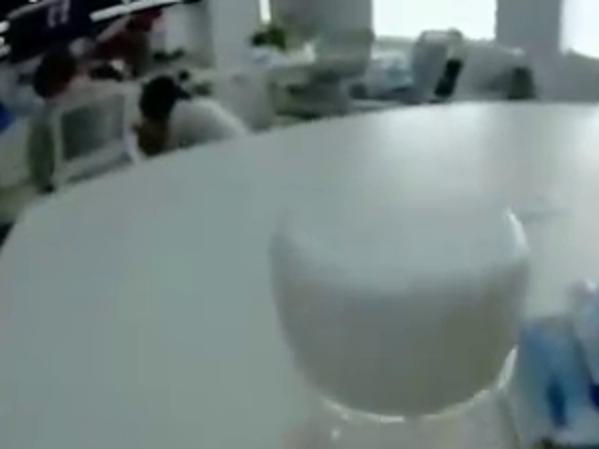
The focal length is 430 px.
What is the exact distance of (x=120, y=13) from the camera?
15.156 feet

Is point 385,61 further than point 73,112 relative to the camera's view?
Yes

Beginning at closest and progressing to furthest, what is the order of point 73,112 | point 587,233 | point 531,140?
point 587,233 < point 531,140 < point 73,112

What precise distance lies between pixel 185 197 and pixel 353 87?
7.177 feet

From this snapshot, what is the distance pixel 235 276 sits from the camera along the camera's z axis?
1.255ft

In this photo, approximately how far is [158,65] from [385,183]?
16.634 feet

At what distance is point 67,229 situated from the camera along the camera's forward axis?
56.8cm

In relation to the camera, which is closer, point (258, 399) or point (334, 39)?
point (258, 399)

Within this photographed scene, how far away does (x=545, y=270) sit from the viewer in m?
0.339

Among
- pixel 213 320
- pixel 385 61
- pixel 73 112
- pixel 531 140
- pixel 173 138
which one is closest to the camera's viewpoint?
pixel 213 320

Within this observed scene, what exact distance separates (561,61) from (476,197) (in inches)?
99.86

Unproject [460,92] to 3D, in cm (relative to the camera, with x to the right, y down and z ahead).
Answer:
(81.8, -74.7, 214.1)

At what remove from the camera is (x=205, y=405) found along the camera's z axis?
0.815 ft

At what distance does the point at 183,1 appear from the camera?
16.022ft

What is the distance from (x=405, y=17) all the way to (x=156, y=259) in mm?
4088

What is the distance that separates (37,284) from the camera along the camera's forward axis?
434mm

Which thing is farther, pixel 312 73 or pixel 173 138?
pixel 312 73

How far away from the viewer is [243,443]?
0.218m

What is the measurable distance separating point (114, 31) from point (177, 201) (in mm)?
5218

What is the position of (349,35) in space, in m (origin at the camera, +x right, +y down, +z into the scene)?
(0.295, -1.423, 2.990)

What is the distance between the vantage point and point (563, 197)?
19.00 inches

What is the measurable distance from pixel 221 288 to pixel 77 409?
16.1 cm

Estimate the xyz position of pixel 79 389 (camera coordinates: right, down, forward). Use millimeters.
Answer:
(-169, 109, 274)
